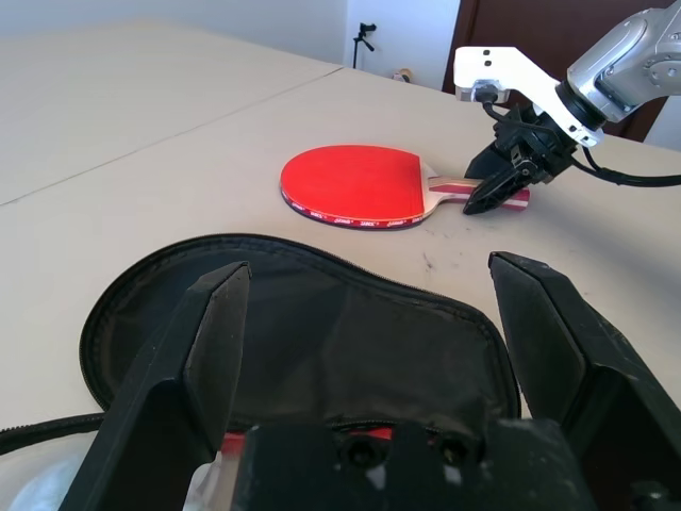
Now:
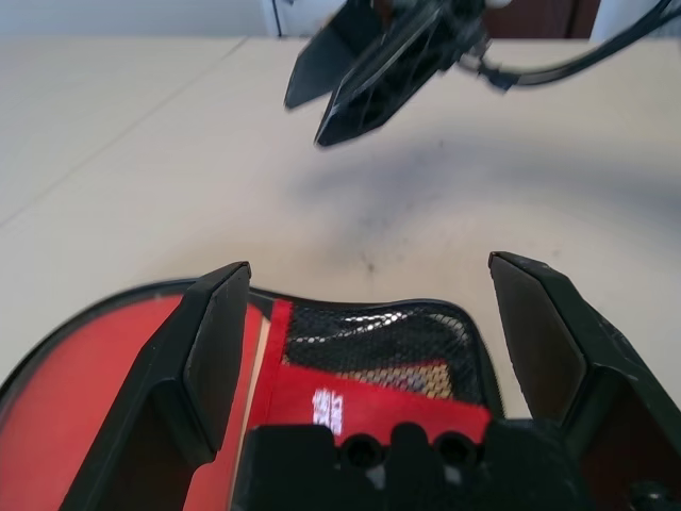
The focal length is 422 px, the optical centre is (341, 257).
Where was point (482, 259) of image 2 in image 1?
hidden
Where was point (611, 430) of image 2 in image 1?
on the gripper
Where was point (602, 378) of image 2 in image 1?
on the gripper
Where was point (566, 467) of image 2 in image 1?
on the gripper
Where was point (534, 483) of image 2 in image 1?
on the gripper
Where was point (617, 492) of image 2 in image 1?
on the gripper
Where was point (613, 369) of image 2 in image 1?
on the gripper
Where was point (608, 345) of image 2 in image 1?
on the gripper
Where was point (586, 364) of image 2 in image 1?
on the gripper
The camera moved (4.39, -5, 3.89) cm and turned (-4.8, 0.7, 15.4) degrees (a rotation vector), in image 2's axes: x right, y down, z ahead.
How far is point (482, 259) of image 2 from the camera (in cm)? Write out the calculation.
Same point in image 1: hidden, so can't triangulate
Depth: about 31.8 cm
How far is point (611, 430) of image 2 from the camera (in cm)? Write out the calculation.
Same point in image 1: it moves with the camera, so can't triangulate
Depth: about 7.5 cm
